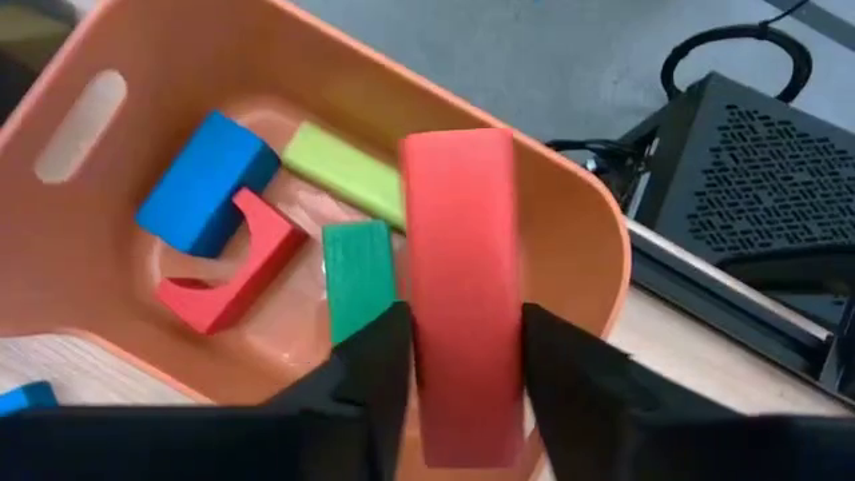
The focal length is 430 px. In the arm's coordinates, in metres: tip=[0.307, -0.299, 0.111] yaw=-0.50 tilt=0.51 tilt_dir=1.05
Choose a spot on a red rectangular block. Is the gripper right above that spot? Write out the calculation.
Red rectangular block: pixel (458, 279)
Spot straight below the gripper: (469, 316)
Offset right in the image ~ -0.004 m
Offset up in the image ~ 0.008 m
Image right, in the arm's axes = (cos(yaw), sin(yaw)) = (cos(-0.50), sin(-0.50)) = (0.878, -0.479)
Image up, in the arm's axes = (-sin(yaw), cos(yaw)) = (0.479, 0.878)
Move = offset right * image right + offset up * image up = -0.004 * (0.878, -0.479) + 0.008 * (0.479, 0.878) = (0.000, 0.009) m
Goal = tip + move = (0.307, -0.299) + (0.000, 0.009) = (0.307, -0.290) m
Length of the move = sqrt(0.000**2 + 0.009**2) = 0.009 m
Lined up (within 0.02 m)? 0.009 < 0.02, so yes
